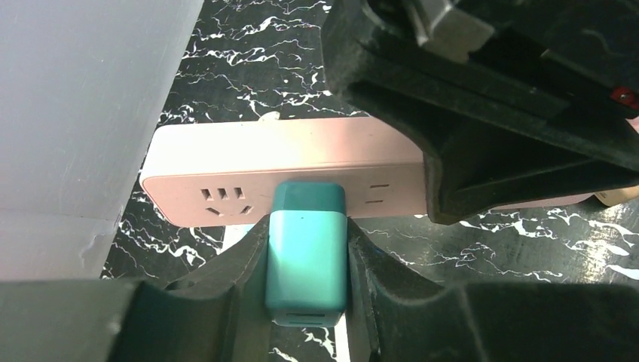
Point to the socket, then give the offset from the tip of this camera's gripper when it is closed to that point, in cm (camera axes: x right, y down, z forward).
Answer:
(301, 154), offset (-0.2, -2.9, -2.8)

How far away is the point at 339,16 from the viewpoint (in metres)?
0.06

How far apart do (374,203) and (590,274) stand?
0.881 ft

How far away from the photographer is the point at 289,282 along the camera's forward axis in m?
0.10

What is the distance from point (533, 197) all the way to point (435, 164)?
5.0cm

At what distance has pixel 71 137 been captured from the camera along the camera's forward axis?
504 millimetres

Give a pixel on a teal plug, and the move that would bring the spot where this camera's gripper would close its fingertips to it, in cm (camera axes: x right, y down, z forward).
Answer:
(306, 256), offset (0.0, 0.5, -4.6)

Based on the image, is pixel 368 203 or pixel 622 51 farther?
pixel 368 203

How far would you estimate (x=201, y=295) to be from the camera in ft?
0.20

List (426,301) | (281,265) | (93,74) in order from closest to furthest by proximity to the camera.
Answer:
(426,301), (281,265), (93,74)

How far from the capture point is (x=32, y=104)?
1.486 feet

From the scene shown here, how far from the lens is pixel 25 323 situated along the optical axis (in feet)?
0.10

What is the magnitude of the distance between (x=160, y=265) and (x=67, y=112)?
274 millimetres

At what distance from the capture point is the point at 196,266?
0.49 m

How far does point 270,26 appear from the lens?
0.52 metres

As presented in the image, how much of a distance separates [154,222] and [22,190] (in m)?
0.18

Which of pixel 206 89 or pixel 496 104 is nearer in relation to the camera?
pixel 496 104

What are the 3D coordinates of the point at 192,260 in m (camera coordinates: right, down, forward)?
(-0.186, 0.117, 0.498)

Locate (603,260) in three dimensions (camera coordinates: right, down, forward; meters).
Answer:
(0.253, 0.067, 0.281)
